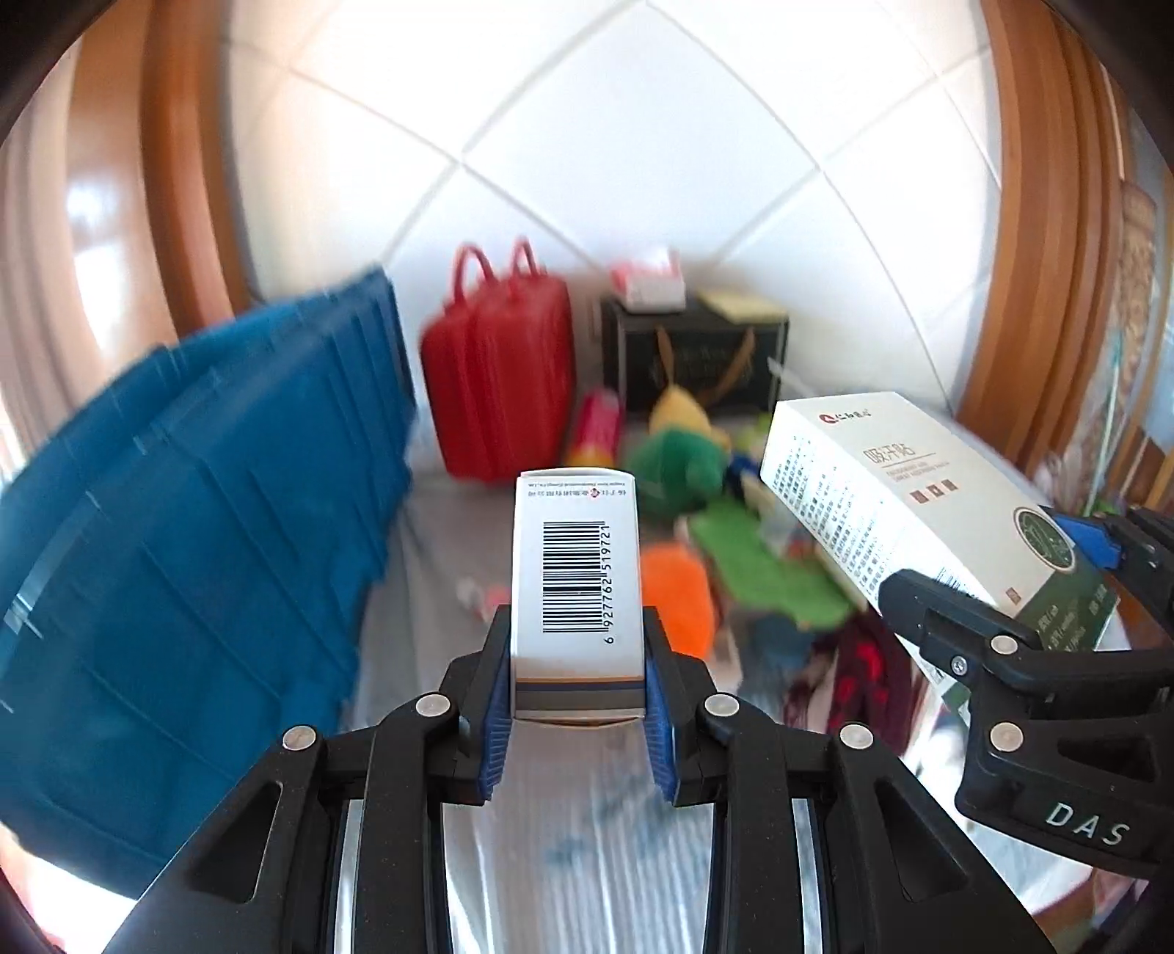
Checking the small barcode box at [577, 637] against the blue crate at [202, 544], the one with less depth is the small barcode box.
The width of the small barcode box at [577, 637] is 2.8 centimeters.
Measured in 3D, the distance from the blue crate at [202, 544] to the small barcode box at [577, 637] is 19.1 centimeters.
